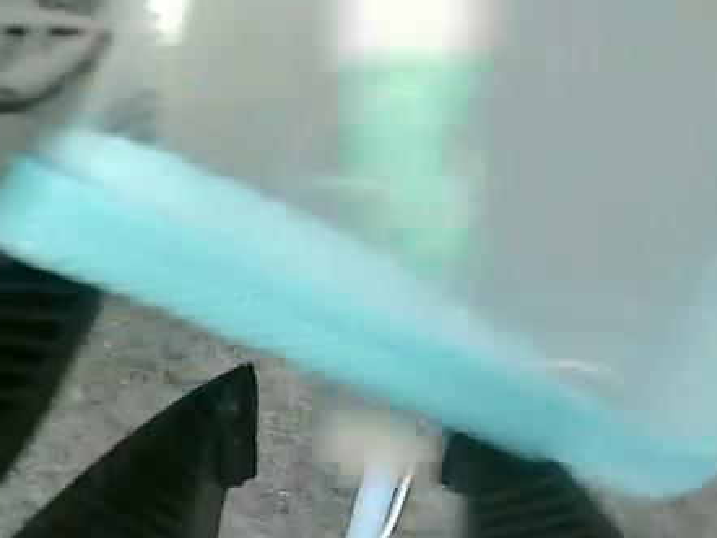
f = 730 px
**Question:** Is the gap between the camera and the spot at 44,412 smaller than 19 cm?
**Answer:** Yep

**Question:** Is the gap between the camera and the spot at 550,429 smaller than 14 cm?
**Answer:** Yep

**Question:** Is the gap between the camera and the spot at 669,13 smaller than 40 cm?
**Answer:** Yep

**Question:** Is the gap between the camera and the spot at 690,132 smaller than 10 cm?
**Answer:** Nope

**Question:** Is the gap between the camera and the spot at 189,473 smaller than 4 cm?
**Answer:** Nope

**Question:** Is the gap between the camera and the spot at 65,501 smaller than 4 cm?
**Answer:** Nope

